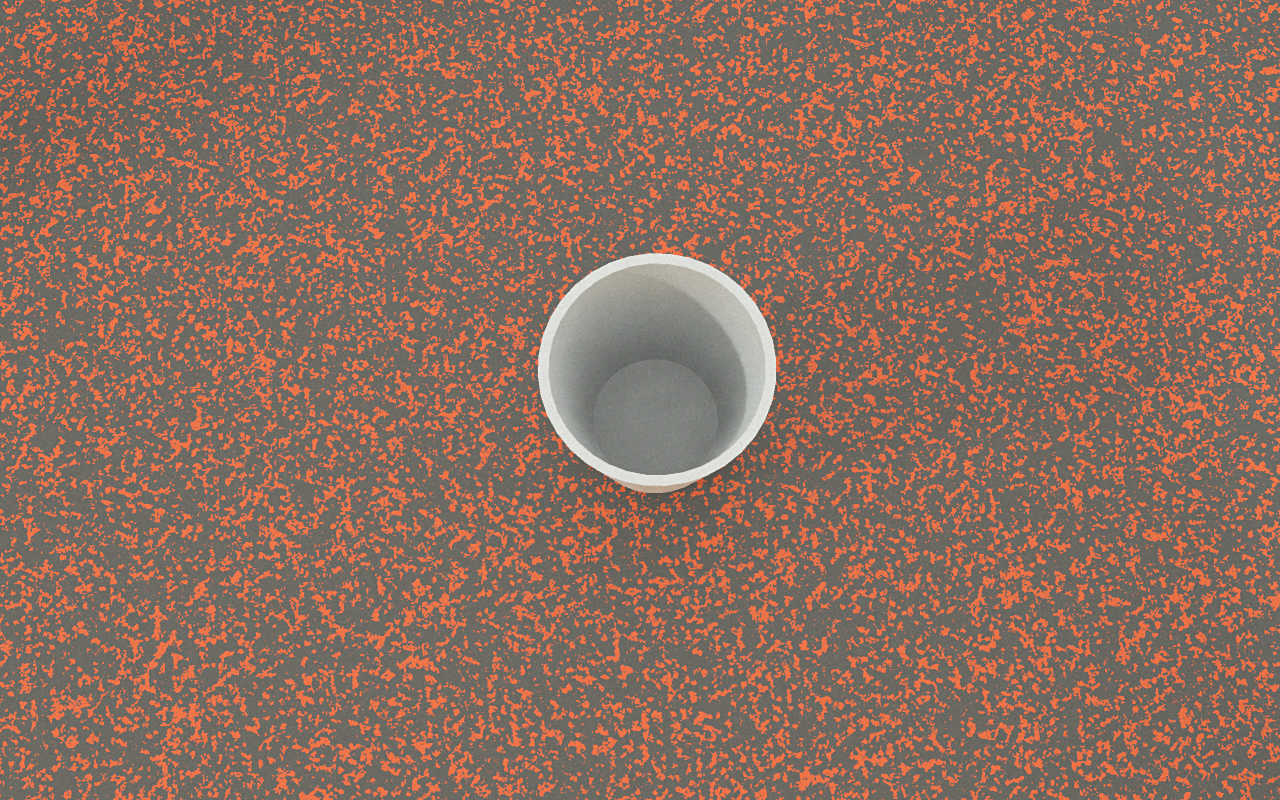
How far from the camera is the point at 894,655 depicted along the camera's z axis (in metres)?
0.522

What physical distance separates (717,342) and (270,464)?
15.4 centimetres

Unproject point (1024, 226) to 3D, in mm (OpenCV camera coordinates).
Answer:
(130, -59, 551)

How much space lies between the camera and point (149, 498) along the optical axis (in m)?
0.533

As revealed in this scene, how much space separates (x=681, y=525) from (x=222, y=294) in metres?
0.172

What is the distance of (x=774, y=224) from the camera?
21.71 inches

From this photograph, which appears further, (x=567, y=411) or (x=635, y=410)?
(x=635, y=410)

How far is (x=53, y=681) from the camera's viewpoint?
20.50 inches

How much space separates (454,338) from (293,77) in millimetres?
110

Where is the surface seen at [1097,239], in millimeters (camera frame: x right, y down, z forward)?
(155, -54, 550)

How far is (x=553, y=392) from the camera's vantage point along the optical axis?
462 millimetres

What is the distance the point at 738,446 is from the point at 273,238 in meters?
0.192

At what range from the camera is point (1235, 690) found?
0.519 metres

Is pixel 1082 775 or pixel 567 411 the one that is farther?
pixel 1082 775

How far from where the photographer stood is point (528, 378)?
1.774 ft

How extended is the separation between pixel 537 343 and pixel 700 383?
0.184 ft

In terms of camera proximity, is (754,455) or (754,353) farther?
(754,455)

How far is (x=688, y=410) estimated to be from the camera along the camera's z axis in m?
0.534

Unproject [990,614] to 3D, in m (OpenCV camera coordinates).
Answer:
(0.113, 0.069, 0.524)

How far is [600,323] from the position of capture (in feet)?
1.614

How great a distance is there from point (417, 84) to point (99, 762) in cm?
24.7
